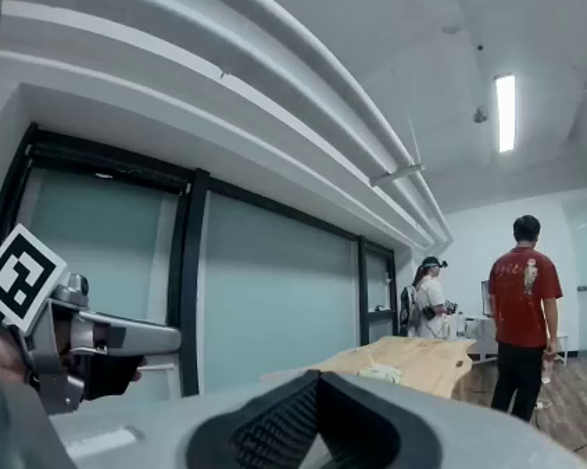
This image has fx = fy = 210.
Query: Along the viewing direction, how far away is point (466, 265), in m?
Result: 2.739 m
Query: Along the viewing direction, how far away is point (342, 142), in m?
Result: 1.216 m
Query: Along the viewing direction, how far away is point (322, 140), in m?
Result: 1.339 m
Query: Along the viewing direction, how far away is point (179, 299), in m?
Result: 0.914 m
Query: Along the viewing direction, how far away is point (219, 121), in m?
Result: 1.002 m
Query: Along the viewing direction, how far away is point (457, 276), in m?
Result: 2.815 m
